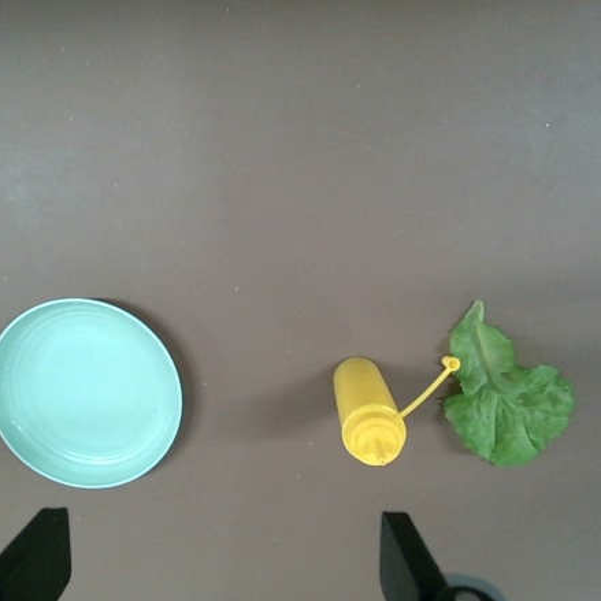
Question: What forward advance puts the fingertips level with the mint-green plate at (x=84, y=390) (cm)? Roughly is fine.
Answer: 38 cm

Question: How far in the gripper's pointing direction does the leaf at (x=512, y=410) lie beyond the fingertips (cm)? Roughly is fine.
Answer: 35 cm

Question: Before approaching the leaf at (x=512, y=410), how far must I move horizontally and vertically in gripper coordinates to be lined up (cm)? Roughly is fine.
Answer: right 26 cm; down 6 cm

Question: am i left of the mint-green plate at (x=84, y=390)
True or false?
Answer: false

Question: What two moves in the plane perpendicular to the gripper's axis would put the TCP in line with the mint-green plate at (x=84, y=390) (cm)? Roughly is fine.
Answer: left 17 cm; down 5 cm

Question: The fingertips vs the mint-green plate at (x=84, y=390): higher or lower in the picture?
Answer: lower

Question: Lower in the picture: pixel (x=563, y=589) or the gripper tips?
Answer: pixel (x=563, y=589)

